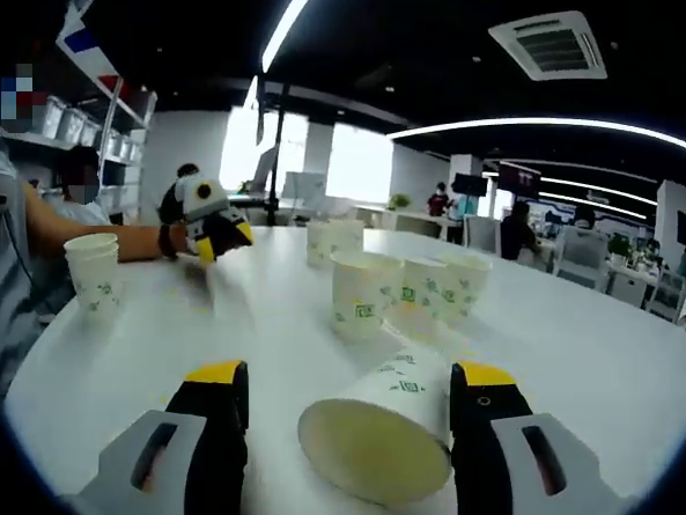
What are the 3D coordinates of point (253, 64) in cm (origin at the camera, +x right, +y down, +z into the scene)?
(-127.3, -274.1, 250.8)

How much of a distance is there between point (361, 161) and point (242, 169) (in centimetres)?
253.5

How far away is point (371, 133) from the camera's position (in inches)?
199.36

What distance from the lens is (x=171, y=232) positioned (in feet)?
1.248

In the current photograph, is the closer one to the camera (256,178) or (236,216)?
(236,216)

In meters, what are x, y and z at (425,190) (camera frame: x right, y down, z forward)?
(2.099, -1.717, 5.876)

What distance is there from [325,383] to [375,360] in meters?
0.056

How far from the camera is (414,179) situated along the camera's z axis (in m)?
5.725

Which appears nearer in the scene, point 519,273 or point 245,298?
point 245,298

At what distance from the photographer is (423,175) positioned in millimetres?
5796

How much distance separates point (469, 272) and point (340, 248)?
0.284 metres

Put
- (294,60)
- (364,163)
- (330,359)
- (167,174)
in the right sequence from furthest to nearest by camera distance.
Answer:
(364,163) → (167,174) → (294,60) → (330,359)

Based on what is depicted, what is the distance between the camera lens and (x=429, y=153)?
5.755m

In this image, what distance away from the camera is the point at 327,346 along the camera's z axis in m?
0.226

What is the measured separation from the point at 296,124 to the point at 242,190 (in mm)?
2352

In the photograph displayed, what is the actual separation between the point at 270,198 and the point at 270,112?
3940 millimetres

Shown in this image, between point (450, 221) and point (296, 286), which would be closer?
point (296, 286)

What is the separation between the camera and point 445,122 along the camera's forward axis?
390.6cm

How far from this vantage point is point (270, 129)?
4028mm

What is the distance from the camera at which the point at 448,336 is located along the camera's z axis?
257mm

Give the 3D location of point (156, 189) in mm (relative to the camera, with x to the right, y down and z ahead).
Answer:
(-3417, -1242, 3415)

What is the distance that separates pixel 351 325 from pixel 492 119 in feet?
13.467

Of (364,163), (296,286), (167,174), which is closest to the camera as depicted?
(296,286)
